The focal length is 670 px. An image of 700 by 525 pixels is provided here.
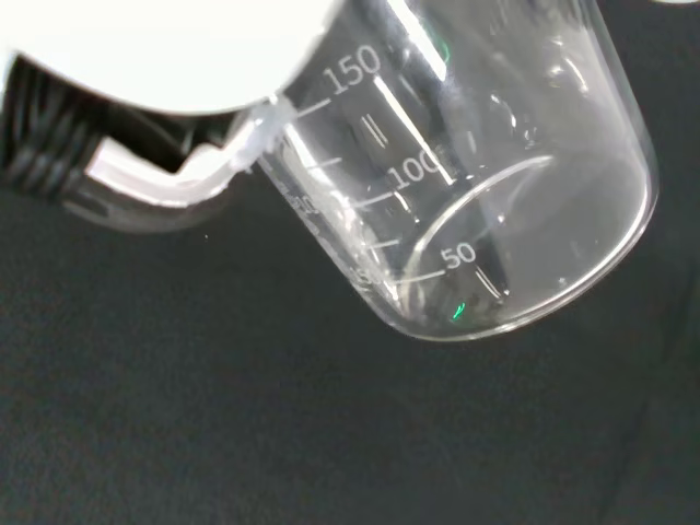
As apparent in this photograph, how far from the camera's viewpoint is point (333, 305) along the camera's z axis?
25.7 cm

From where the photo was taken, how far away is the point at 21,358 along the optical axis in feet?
0.732

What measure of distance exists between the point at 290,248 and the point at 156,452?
0.086m

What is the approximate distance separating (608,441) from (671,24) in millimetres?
193

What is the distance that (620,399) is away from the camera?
0.295m

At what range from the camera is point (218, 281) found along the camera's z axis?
244mm

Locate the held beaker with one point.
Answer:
(481, 185)

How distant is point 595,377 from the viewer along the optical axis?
0.292m

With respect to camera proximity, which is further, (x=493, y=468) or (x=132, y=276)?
(x=493, y=468)

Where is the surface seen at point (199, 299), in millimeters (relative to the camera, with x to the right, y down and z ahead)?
(-55, 13, 241)

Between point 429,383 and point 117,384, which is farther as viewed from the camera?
point 429,383

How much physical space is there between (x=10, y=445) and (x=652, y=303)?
264 millimetres

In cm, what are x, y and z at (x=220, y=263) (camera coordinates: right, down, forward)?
(-4.9, 0.0, 24.4)

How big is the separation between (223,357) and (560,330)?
5.64 inches

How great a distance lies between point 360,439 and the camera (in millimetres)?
258

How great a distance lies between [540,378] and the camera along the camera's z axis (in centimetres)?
28.4

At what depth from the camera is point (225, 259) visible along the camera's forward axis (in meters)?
0.245

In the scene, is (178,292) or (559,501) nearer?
(178,292)
